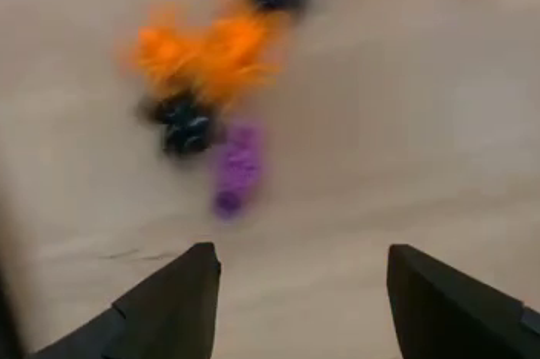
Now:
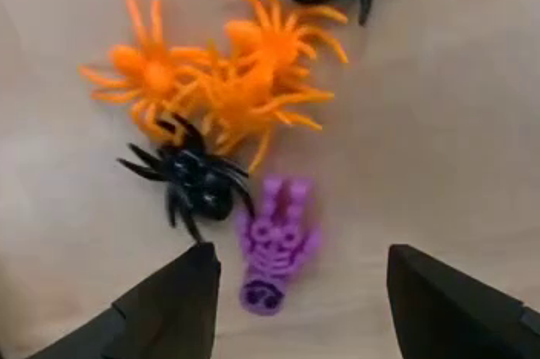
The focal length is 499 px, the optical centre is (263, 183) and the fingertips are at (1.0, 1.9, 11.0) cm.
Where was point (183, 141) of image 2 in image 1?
[179, 95]
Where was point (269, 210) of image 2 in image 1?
[237, 140]
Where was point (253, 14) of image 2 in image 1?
[233, 14]
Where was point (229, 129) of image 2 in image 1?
[211, 87]
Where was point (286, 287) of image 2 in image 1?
[244, 198]
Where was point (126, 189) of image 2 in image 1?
[131, 130]
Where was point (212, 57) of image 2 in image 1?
[205, 40]
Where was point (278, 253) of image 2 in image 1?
[241, 172]
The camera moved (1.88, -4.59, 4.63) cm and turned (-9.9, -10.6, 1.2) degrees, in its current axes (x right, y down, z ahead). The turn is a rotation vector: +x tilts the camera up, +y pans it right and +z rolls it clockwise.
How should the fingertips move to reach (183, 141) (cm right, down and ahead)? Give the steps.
Match in image 1: (179, 95)
Lens distortion: small
Without the rotation = (179, 95) rotated by (9.9, 10.6, -1.2) degrees = (268, 5)
Shift in y = 5 − 141 = -136 px
Pixels from centre = 5 − 183 = -178 px
Depth = (focal length × move down − pixels from centre × move ahead) / shift = (499 × (-4.59) − (-178) × 4.63) / (-136) = (-2290.41 − (-824.14)) / (-136) = -1466.27 / (-136) = 10.8 cm
Right of the camera = (x − centre x) × depth / focal length = (183 − 263) × 10.8 / 499 = -1.7 cm
Down from the camera = (y − centre y) × depth / focal length = (141 − 183) × 10.8 / 499 = -0.9 cm
From the fingertips = (right, down, depth) − fingertips = (-1.7, -0.9, 10.8) − (1.0, 1.9, 11.0) = (-2.7, -2.8, -0.2) cm
If I closed now, would that point be between the fingertips? no
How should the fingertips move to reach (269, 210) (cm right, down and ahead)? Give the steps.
Match in image 1: (237, 140)
Lens distortion: small
Without the rotation = (237, 140) rotated by (9.9, 10.6, -1.2) degrees = (329, 50)
Shift in y = 50 − 210 = -160 px
Pixels from centre = 50 − 183 = -133 px
Depth = (focal length × move down − pixels from centre × move ahead) / shift = (499 × (-4.59) − (-133) × 4.63) / (-160) = (-2290.41 − (-615.79)) / (-160) = -1674.62 / (-160) = 10.5 cm
Right of the camera = (x − centre x) × depth / focal length = (269 − 263) × 10.5 / 499 = 0.1 cm
Down from the camera = (y − centre y) × depth / focal length = (210 − 183) × 10.5 / 499 = 0.6 cm
From the fingertips = (right, down, depth) − fingertips = (0.1, 0.6, 10.5) − (1.0, 1.9, 11.0) = (-0.9, -1.3, -0.5) cm
If I closed now, would that point be between the fingertips? maybe
